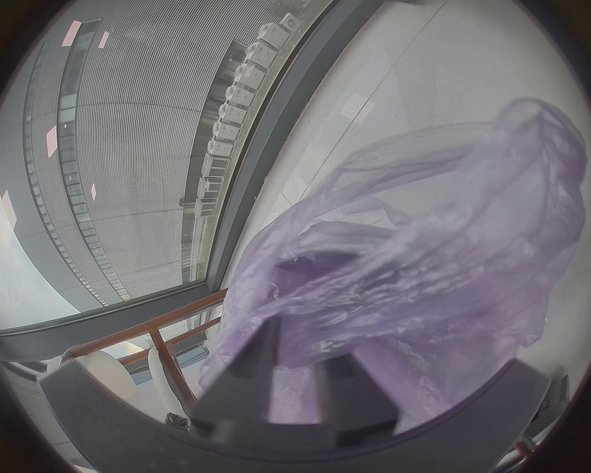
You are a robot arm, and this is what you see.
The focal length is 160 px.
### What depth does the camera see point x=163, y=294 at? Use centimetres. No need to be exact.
around 67 cm

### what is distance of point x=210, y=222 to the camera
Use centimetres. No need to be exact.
around 55 cm

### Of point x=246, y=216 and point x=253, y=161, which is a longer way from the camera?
point x=246, y=216

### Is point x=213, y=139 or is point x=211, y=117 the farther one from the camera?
point x=213, y=139

